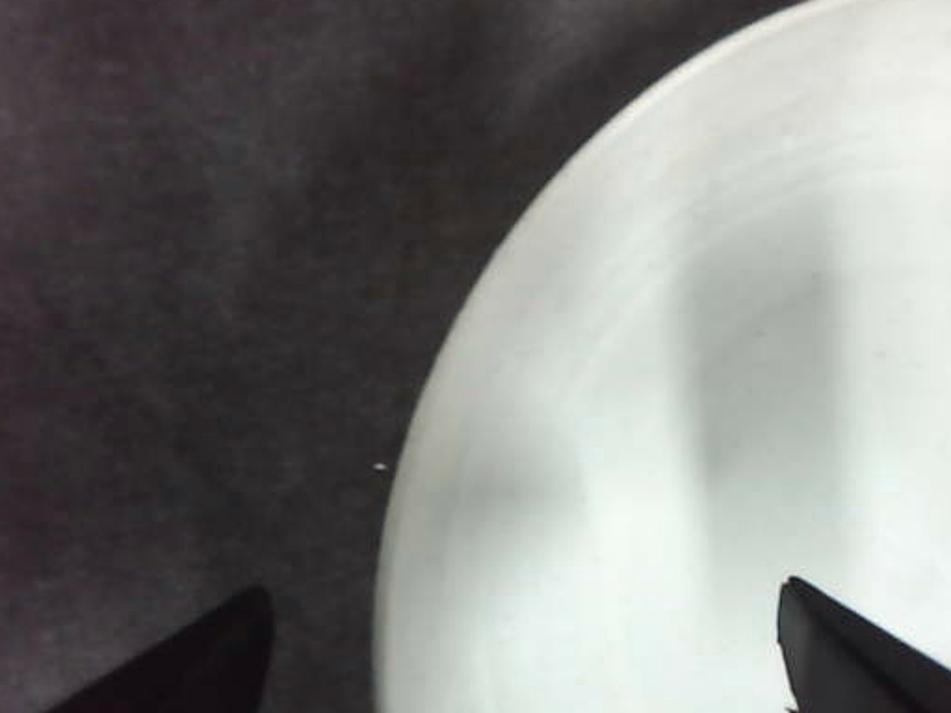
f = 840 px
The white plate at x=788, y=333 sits 0.068 m from the gripper's fingertips.
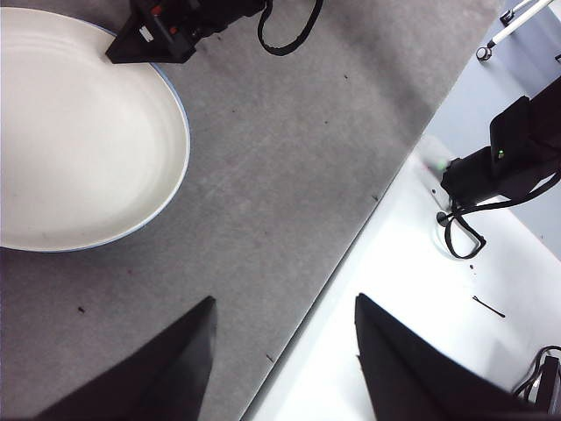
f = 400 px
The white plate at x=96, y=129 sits 0.285 m from the gripper's fingertips.
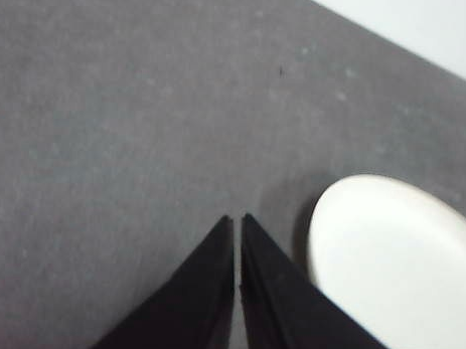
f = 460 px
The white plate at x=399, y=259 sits 0.257 m from the gripper's fingertips.
